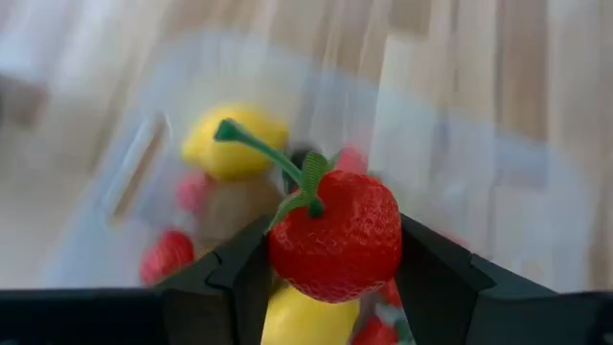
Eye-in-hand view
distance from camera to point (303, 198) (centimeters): 9
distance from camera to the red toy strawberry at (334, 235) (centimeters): 8
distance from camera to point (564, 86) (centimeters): 24
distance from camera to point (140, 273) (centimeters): 19
